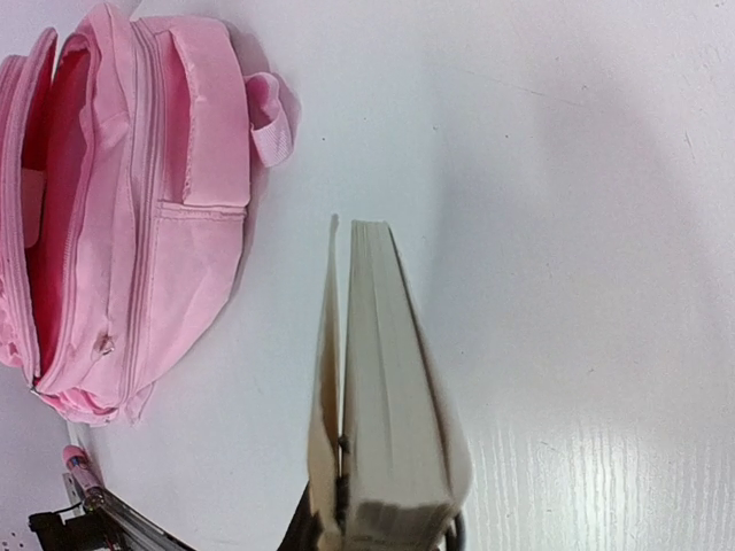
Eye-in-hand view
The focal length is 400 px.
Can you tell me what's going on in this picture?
A gripper at the bottom edge holds a book with pale pages above a white surface, with an open pink backpack lying at the upper left.
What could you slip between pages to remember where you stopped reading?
A bookmark
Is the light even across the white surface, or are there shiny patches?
It's uneven, with a bright, streaky reflection toward the lower right.
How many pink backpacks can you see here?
Just one
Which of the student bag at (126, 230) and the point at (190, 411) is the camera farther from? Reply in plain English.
Of the student bag at (126, 230) and the point at (190, 411), the one sitting further away is the point at (190, 411).
